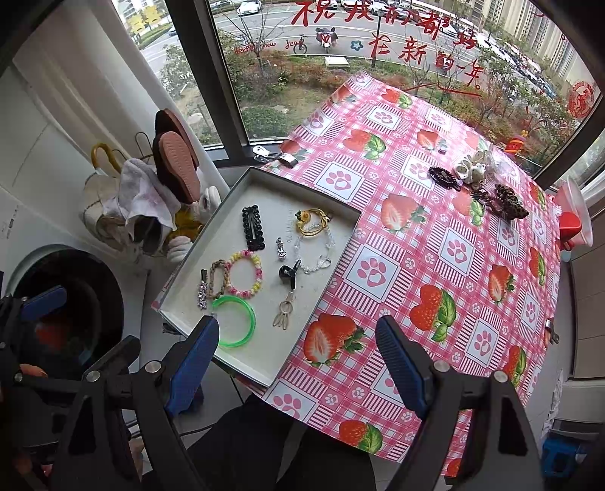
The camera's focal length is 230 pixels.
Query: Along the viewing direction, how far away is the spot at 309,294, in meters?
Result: 0.345
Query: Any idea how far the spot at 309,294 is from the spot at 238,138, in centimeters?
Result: 72.8
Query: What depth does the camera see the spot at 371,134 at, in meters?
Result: 0.444
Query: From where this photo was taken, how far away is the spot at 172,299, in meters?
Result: 0.341
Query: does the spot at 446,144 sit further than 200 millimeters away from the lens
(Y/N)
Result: Y
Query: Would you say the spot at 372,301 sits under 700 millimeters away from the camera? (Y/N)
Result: Y
